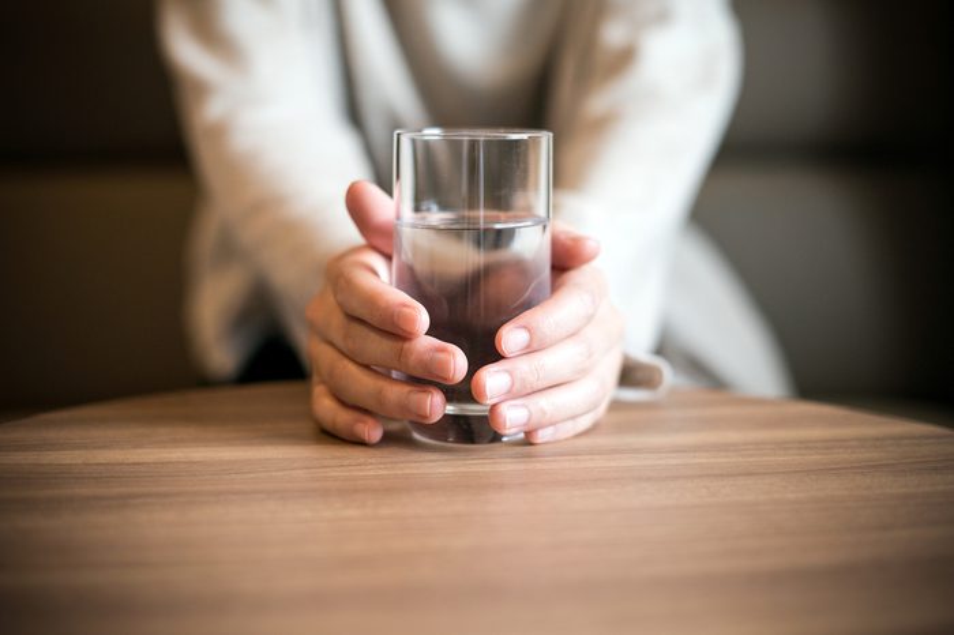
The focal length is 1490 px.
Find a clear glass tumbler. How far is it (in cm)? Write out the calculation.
Position in the image: (472, 245)
Edge pixels: (464, 442), (477, 131)
Size in pixels = sqrt((477 - 464)^2 + (442 - 131)^2) = 311 px
Actual size ≈ 12.8 cm
Distance = focal length * actual size / size in pixels = 1490 * 12.8 / 311 = 61.3 cm
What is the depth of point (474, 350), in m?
0.611
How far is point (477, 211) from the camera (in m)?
0.643
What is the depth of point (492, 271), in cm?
60.6
